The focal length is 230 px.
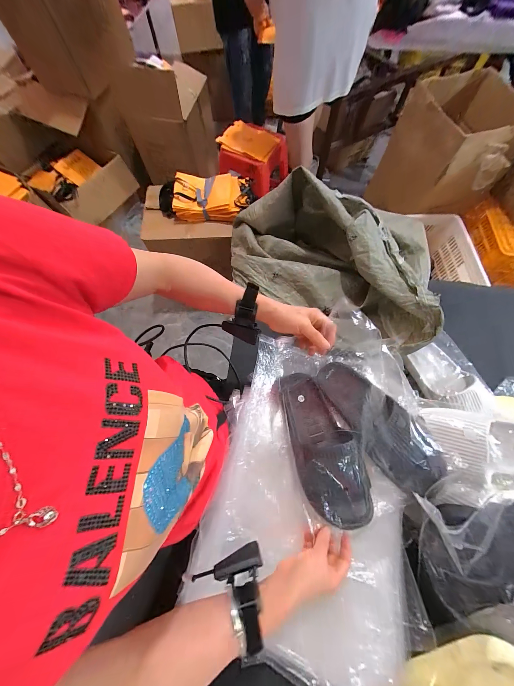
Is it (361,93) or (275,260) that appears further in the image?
(361,93)

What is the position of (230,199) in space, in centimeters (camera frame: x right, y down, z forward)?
(-12.2, -67.2, 109.4)

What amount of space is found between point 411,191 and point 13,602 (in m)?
1.630

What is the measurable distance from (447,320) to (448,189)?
835 millimetres

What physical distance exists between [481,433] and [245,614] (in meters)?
0.437

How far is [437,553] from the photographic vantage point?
1.134ft

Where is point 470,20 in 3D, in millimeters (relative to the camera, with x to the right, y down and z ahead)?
(871, -1310, 949)

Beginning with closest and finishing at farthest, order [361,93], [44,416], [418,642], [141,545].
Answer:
[44,416]
[141,545]
[418,642]
[361,93]

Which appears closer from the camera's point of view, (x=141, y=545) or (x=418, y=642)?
(x=141, y=545)

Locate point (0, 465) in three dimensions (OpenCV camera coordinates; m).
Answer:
(-0.140, 0.066, 0.127)

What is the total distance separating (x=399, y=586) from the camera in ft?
1.214

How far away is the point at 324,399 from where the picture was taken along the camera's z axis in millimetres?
485

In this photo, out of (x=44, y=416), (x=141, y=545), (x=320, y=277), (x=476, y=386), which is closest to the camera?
(x=44, y=416)

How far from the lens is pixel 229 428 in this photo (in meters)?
0.438

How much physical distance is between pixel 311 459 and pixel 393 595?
0.757 feet

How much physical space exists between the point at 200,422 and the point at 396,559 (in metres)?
0.400

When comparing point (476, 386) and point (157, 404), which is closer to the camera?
point (157, 404)

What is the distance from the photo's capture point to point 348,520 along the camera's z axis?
15.08 inches

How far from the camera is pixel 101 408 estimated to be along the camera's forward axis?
16.9 cm

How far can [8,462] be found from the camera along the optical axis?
130mm

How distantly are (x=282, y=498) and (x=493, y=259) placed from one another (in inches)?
60.98

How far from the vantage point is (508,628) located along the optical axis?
0.308m

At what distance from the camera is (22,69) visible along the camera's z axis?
1503mm
